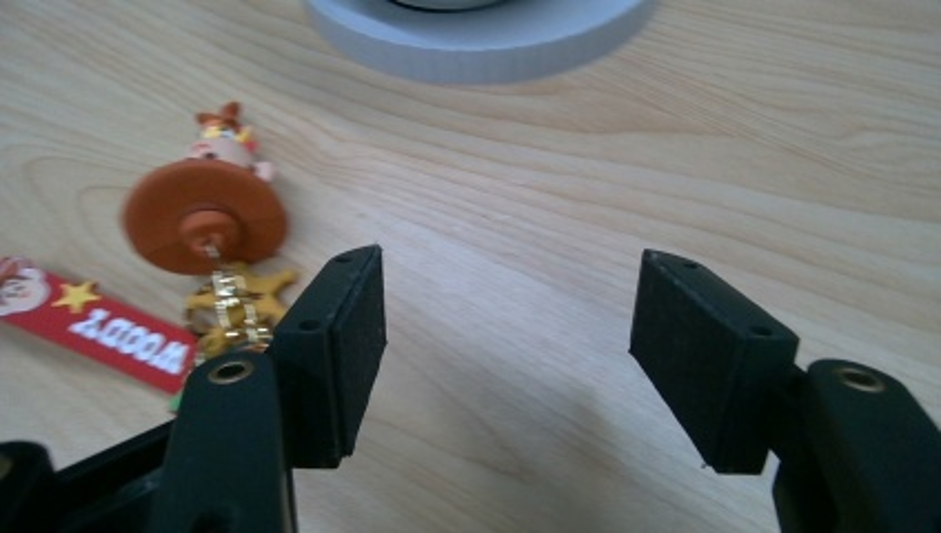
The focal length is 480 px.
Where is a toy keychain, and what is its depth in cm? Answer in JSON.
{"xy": [205, 209], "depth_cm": 12.9}
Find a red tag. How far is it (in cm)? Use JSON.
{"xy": [56, 307], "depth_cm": 13.1}
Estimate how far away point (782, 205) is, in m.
0.152
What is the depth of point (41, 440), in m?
0.127
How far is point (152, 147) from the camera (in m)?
0.176
